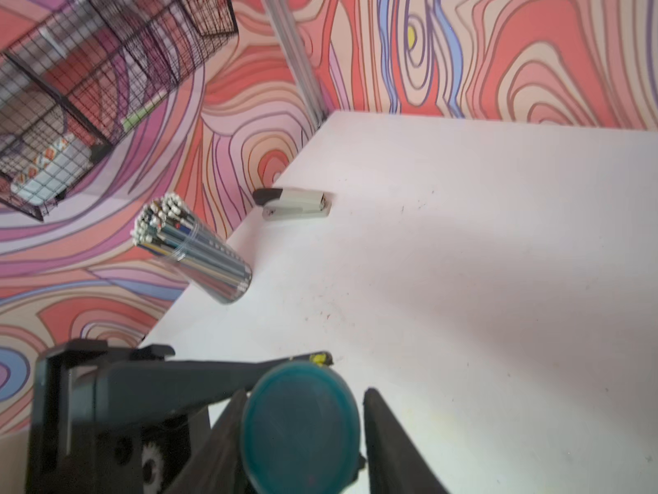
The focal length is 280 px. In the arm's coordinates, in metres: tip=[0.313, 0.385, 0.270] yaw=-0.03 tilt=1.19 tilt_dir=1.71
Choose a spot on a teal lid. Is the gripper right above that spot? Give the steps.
Teal lid: pixel (298, 427)
Where the gripper would land: (310, 404)
Gap right in the image ≈ 0.004 m
Gap up in the image ≈ -0.009 m
Image right, in the arm's axes = (cos(yaw), sin(yaw)) = (cos(-0.03), sin(-0.03)) = (1.000, -0.030)
Image up, in the arm's axes = (-sin(yaw), cos(yaw)) = (0.030, 1.000)
Move = gap right * image right + gap up * image up = 0.004 * (1.000, -0.030) + (-0.009) * (0.030, 1.000) = (0.004, -0.009) m
Goal = tip + move = (0.313, 0.385) + (0.004, -0.009) = (0.317, 0.376) m
Distance to move = sqrt(0.004^2 + (-0.009)^2) = 0.010 m
Lined up (within 0.02 m)? 0.010 < 0.02, so yes
